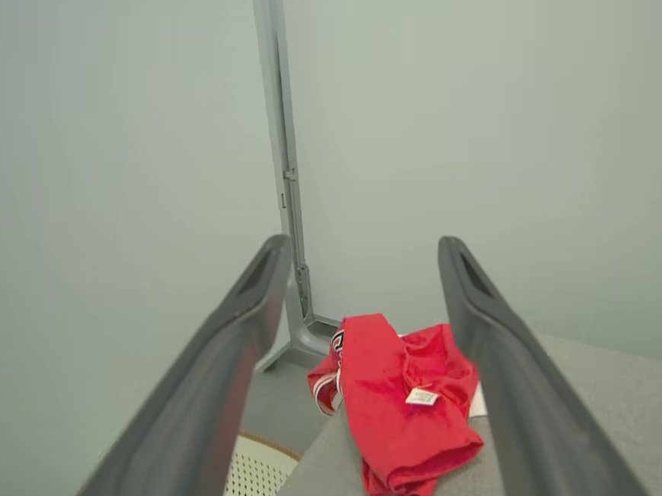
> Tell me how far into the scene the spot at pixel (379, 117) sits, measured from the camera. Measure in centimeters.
78 cm
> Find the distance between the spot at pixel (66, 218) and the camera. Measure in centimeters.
51 cm
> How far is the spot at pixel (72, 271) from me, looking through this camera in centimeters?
53 cm
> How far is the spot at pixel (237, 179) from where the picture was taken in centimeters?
76 cm
